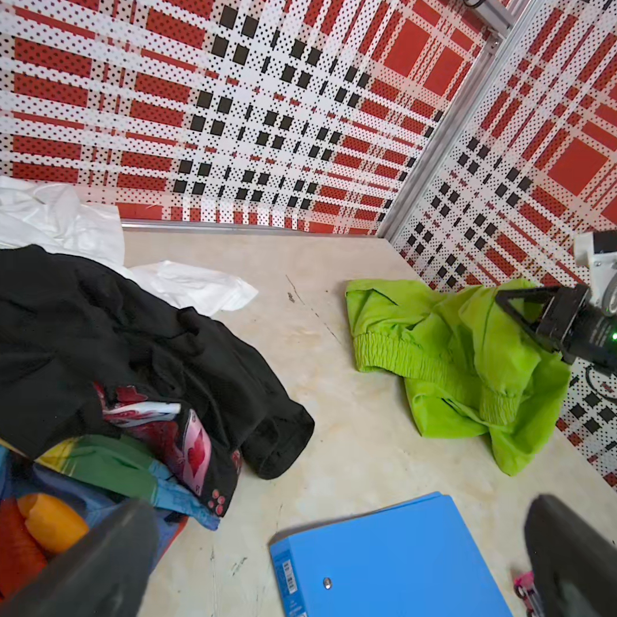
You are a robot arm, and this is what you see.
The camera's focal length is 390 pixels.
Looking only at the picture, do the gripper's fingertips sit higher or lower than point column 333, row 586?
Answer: higher
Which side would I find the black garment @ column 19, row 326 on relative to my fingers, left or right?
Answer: left
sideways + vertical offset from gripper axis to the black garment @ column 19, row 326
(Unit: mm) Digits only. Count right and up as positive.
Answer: -173, -20
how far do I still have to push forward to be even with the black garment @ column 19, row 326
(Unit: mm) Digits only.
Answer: 124
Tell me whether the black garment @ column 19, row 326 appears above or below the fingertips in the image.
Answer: above
